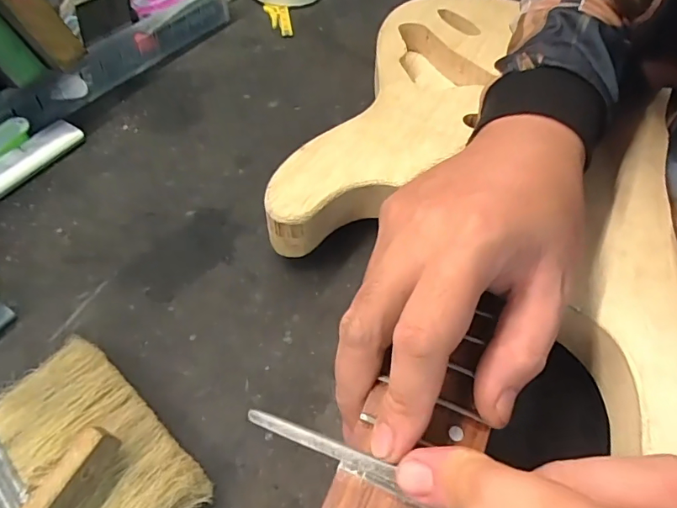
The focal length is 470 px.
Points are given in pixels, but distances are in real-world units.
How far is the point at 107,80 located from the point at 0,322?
24.5cm

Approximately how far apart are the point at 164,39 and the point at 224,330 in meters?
0.328

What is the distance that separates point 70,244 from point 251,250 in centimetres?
12.2

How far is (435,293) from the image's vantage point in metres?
0.176

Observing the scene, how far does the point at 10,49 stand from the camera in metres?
0.341

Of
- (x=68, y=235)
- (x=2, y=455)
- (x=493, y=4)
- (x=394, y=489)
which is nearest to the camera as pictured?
(x=394, y=489)

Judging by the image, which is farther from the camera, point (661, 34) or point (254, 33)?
point (254, 33)

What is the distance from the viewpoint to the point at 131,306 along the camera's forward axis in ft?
0.998

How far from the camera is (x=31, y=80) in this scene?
35.7 centimetres

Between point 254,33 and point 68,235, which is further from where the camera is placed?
point 254,33

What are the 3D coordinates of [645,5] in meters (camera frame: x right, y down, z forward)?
(0.181, -0.147, 0.257)

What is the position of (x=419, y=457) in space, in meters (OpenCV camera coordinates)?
(0.031, 0.075, 0.178)

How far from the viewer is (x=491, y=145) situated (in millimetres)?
237

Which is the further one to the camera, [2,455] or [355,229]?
[355,229]

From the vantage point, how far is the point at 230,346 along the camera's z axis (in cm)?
28.6

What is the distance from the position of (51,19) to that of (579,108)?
36.2 centimetres

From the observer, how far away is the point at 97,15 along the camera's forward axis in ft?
1.249

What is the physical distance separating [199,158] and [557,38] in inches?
10.96

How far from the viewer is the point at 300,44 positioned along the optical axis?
0.484 metres

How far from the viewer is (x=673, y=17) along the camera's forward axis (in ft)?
0.780

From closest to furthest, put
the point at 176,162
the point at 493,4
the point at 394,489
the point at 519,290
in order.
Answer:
the point at 394,489 < the point at 519,290 < the point at 176,162 < the point at 493,4

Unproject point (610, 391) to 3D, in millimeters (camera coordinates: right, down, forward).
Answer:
(139, 70, 235)

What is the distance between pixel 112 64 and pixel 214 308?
275 mm
